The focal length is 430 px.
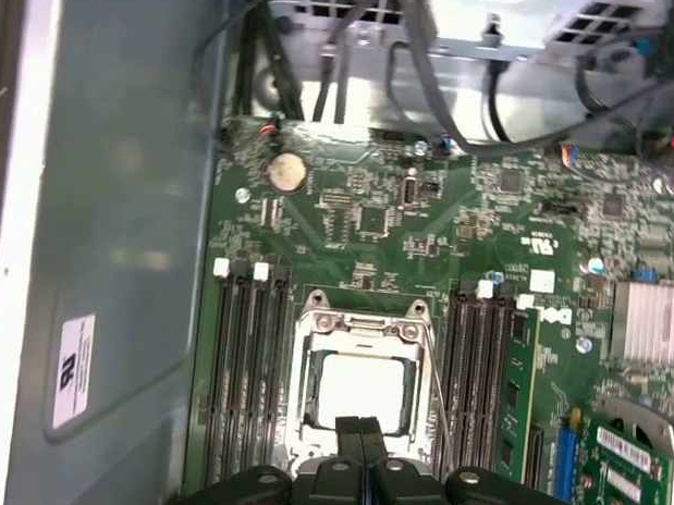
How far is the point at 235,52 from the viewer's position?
0.832ft

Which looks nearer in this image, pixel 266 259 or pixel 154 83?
pixel 154 83

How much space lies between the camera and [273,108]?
0.835 feet

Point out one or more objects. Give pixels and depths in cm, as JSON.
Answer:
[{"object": "green memory stick", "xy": [523, 391], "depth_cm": 20.9}, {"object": "socket", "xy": [310, 358], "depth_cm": 23.1}, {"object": "motherboard", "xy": [368, 226], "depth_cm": 23.7}, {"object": "cpu", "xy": [359, 389], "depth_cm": 22.5}]

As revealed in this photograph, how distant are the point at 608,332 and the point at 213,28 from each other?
265mm

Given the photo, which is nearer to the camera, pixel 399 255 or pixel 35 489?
pixel 35 489

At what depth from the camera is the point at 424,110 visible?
253 mm

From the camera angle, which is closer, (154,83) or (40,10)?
(40,10)

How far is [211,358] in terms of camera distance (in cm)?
23.3

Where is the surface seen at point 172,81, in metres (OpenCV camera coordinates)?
(-0.068, -0.071, 0.178)

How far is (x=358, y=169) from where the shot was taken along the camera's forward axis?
238 mm

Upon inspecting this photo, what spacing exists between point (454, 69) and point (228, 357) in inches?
8.26

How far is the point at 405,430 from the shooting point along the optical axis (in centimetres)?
22.8

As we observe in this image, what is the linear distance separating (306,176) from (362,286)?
6.7cm

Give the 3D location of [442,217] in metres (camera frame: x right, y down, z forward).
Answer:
(0.058, -0.019, 0.238)

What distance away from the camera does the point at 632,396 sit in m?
0.236

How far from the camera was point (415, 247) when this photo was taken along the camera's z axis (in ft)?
0.777

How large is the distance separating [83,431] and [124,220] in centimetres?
7.0
